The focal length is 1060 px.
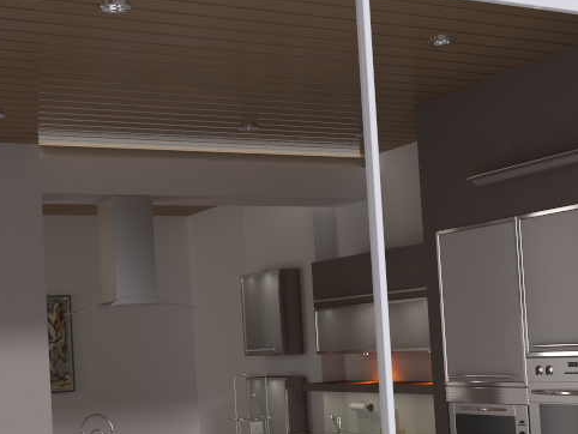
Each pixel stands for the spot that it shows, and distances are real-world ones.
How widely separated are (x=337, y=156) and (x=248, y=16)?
10.0ft

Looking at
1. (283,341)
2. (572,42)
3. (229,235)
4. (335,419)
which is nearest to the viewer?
(572,42)

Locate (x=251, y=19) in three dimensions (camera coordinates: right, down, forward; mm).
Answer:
(-134, -701, 3855)

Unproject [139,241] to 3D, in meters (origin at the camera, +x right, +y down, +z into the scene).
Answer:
(-0.86, 0.14, 6.15)

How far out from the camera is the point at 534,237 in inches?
184

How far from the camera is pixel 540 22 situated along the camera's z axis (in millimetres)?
4093

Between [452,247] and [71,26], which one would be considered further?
[452,247]

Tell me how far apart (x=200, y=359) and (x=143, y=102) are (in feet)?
14.9

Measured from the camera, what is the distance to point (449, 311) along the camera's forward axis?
518cm

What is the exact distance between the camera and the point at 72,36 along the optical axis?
3.93 m

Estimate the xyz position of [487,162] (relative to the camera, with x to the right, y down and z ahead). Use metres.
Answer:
(0.92, -0.25, 4.94)

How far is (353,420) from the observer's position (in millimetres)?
7037

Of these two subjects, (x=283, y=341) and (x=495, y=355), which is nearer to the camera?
(x=495, y=355)

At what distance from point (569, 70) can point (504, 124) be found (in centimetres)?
45

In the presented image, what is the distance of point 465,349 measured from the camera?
5.07m

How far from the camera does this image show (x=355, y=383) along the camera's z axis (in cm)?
664

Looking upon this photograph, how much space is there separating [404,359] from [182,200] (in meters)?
1.67

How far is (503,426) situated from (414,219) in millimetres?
1908

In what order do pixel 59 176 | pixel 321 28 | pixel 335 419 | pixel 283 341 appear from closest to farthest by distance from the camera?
pixel 321 28 < pixel 59 176 < pixel 335 419 < pixel 283 341

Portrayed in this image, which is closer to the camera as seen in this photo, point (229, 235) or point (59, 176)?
point (59, 176)

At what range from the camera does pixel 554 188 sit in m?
4.54

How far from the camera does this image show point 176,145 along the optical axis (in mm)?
6137

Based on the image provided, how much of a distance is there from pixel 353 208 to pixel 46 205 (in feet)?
8.54
